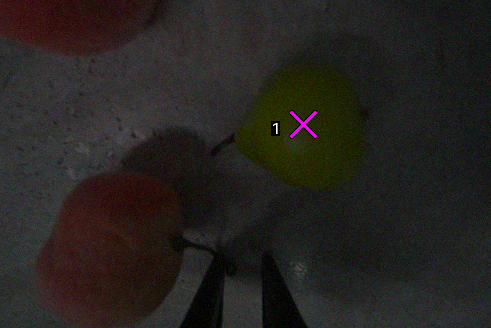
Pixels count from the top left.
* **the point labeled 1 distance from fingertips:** 74mm
